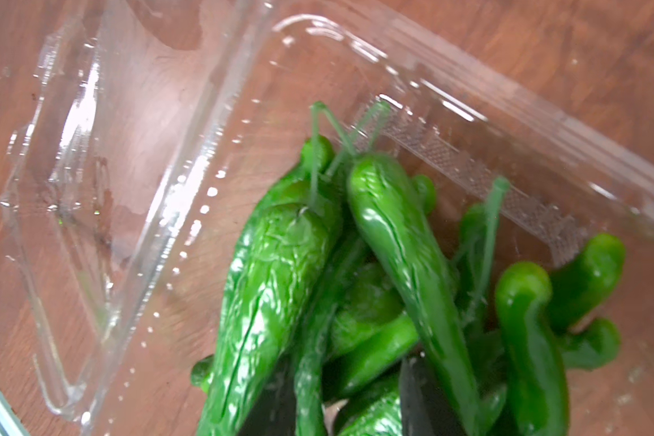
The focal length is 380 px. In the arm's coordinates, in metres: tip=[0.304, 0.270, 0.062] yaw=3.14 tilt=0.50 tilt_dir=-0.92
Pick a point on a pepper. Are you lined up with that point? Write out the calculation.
Pepper: at (387, 218)
Going straight down, the gripper lands at: (377, 348)
Gap right in the picture: about 0.004 m
Gap up in the picture: about 0.037 m
Picture right, in the arm's axes = (cos(yaw), sin(yaw)) = (cos(3.14), sin(3.14)) = (-1.000, 0.002)
Picture up, in the arm's axes = (-sin(yaw), cos(yaw)) = (-0.002, -1.000)
Move = gap right * picture right + gap up * picture up = 0.004 * (-1.000, 0.002) + 0.037 * (-0.002, -1.000) = (-0.004, -0.037) m
Target = tip + move = (0.304, 0.270) + (-0.004, -0.037) = (0.300, 0.233) m
Length of the move = sqrt((-0.004)^2 + (-0.037)^2) = 0.037 m
Lined up (within 0.02 m)? 0.037 >= 0.02, so no
